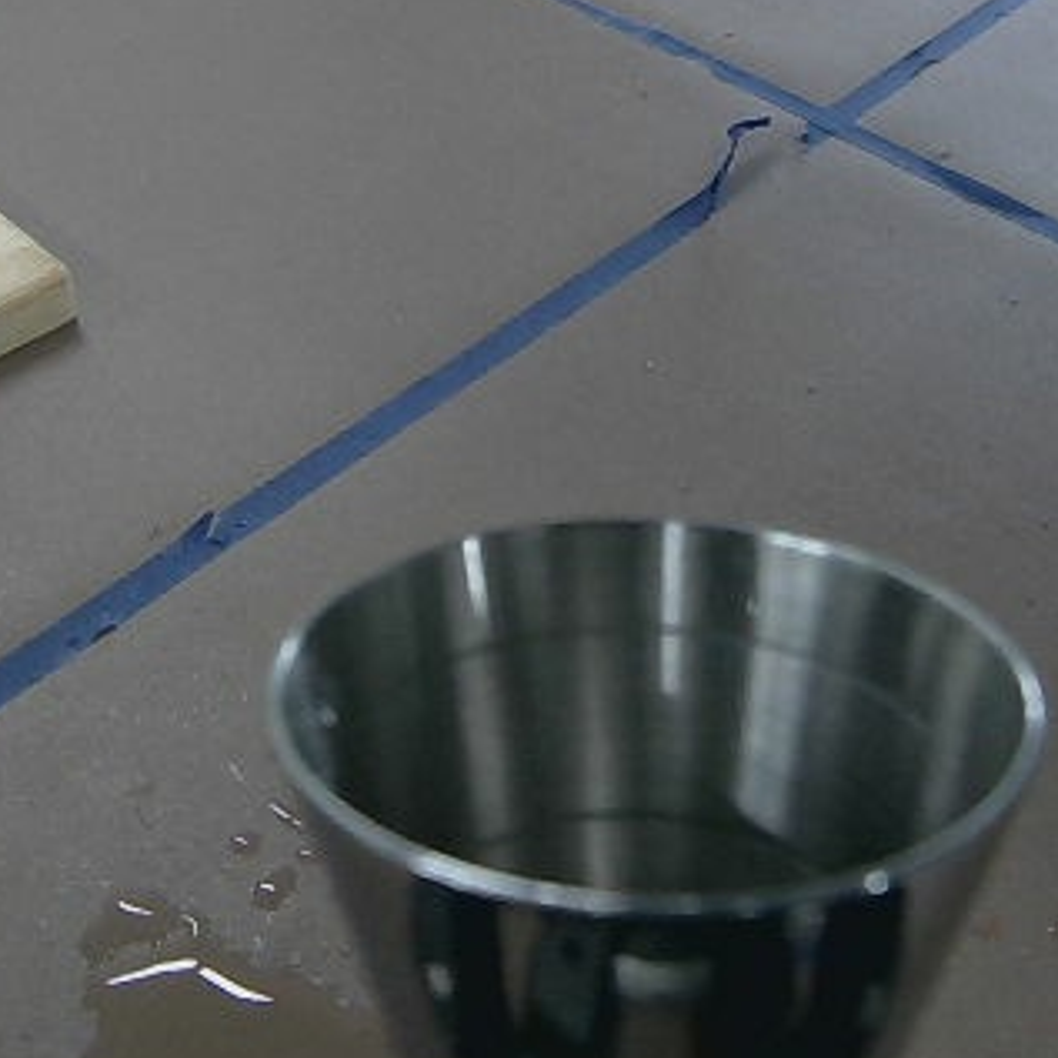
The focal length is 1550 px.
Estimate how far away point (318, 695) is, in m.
0.160
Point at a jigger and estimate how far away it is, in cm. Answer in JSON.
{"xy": [662, 792], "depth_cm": 17.4}
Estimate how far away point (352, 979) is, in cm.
28.4
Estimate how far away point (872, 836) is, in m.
0.165
